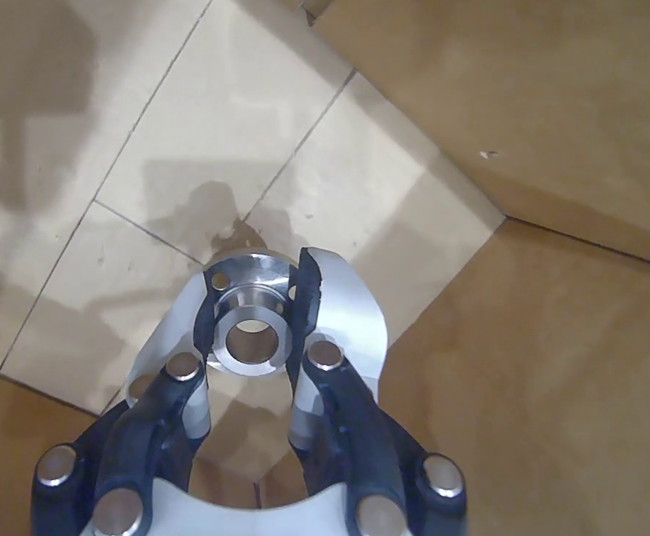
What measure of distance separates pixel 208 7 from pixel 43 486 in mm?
159

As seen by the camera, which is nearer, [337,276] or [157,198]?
[337,276]

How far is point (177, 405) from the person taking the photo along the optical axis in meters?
0.073

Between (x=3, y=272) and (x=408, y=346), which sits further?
(x=408, y=346)

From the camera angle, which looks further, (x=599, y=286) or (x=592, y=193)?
(x=599, y=286)

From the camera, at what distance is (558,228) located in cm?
16.6

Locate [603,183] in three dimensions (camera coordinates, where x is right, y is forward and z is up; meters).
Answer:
(0.082, 0.116, 0.025)

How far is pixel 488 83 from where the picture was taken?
0.348ft

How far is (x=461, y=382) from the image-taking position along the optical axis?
0.555 ft

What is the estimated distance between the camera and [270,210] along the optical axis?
164mm

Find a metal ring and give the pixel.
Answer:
(250, 344)

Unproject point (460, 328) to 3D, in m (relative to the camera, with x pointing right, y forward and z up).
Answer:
(0.066, 0.186, -0.030)

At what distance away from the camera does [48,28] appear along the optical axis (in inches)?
4.34

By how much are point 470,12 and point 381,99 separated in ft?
0.244

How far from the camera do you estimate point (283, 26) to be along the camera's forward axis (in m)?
0.137

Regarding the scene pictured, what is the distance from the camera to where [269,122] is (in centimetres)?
14.9

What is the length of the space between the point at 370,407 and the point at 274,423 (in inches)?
5.89

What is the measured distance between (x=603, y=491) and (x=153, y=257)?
0.612ft
